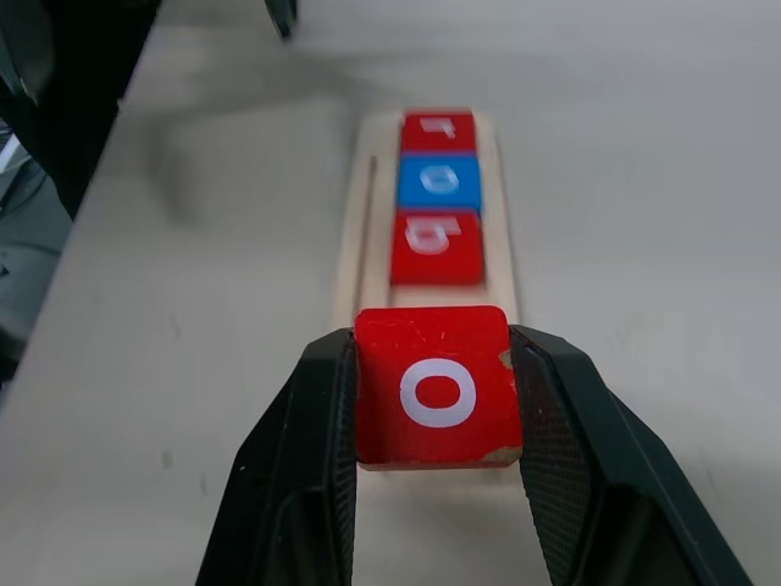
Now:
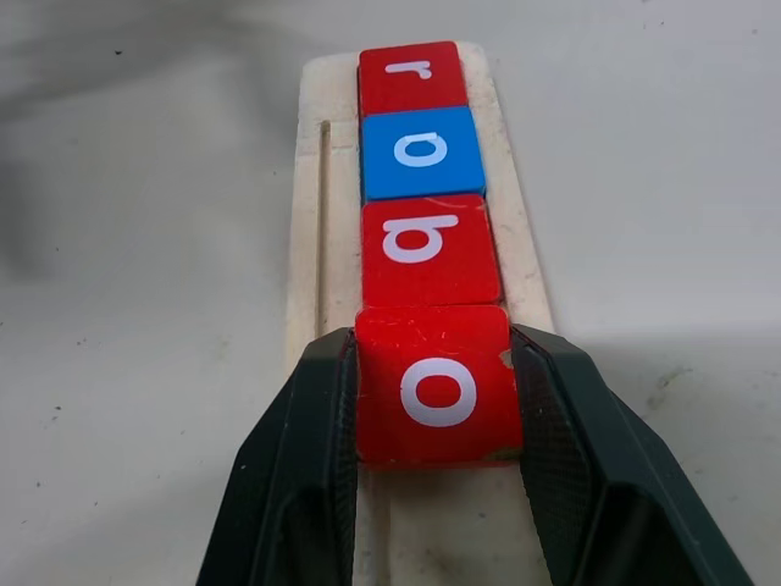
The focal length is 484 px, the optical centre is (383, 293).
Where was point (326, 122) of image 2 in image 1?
[375, 158]
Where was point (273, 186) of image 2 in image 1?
[334, 196]
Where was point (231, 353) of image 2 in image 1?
[296, 297]
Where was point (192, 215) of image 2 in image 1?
[276, 210]
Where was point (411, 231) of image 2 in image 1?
[427, 231]
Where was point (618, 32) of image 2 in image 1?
[592, 115]
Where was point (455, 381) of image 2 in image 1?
moved
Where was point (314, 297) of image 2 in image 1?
[355, 266]
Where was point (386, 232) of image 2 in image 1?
[410, 229]
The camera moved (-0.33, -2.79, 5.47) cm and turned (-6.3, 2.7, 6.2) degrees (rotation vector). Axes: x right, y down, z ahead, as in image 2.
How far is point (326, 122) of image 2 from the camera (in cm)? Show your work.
In image 1: (375, 158)
Lens distortion: small
With the camera's turn undone = (375, 158) rotated by (6.3, -2.7, -6.2) degrees = (333, 101)
Shift in y = 101 - 122 = -21 px
Pixels from centre = 101 - 293 = -192 px
Depth = (focal length * move down - pixels from centre * move ahead) / shift = (484 * (-2.79) - (-192) * 5.47) / (-21) = (-1350.36 - (-1050.24)) / (-21) = -300.12 / (-21) = 14.3 cm
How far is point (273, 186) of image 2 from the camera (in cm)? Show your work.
In image 1: (334, 196)
Lens distortion: small
With the camera's turn undone = (334, 196) rotated by (6.3, -2.7, -6.2) degrees = (296, 146)
Shift in y = 146 - 186 = -40 px
Pixels from centre = 146 - 293 = -147 px
Depth = (focal length * move down - pixels from centre * move ahead) / shift = (484 * (-2.79) - (-147) * 5.47) / (-40) = (-1350.36 - (-804.09)) / (-40) = -546.27 / (-40) = 13.7 cm
